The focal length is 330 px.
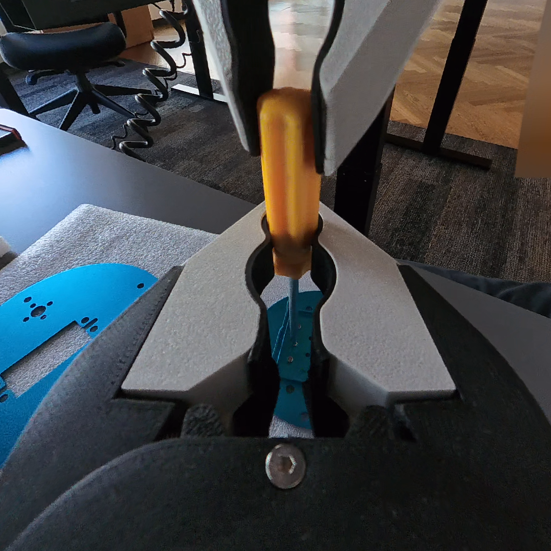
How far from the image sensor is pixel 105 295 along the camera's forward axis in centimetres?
22.9

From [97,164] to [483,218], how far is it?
53.62 inches

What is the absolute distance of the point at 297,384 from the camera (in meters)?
0.182

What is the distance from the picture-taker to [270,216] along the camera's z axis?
0.106m

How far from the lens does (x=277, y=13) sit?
3.578m

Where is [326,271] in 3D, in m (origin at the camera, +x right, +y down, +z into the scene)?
(0.015, -0.002, 0.101)

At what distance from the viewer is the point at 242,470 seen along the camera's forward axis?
5.5 cm

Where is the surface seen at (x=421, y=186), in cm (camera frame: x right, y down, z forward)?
(64.5, -40.4, 140.2)

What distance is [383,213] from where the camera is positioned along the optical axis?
130.4 cm

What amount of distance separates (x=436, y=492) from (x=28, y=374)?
0.217m

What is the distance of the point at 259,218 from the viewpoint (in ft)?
0.378

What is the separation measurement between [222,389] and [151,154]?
1.822m

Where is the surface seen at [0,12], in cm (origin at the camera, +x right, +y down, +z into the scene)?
(-124.3, -120.2, 144.7)

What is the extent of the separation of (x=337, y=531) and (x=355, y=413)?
0.100ft

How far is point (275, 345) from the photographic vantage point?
0.191 meters

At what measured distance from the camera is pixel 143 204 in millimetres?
295

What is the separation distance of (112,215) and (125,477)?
0.877ft
